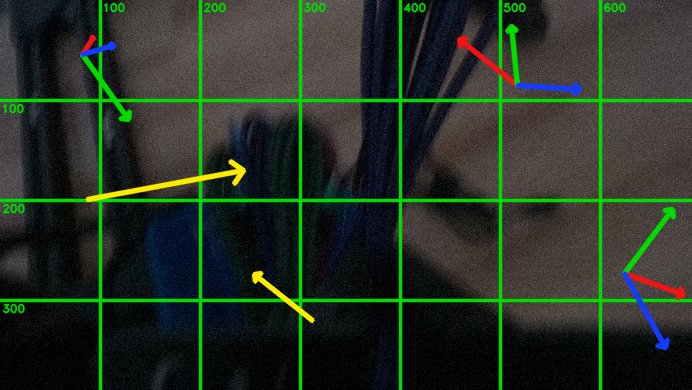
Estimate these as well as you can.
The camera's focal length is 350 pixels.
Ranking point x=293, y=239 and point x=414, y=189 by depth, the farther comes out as point x=414, y=189.
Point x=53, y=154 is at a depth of 11.1 inches.
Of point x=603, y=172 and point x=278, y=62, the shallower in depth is point x=603, y=172.
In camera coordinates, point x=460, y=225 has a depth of 9.7 inches.
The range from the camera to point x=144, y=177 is 11.1 inches.
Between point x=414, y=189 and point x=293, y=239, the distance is 4.4 inches.
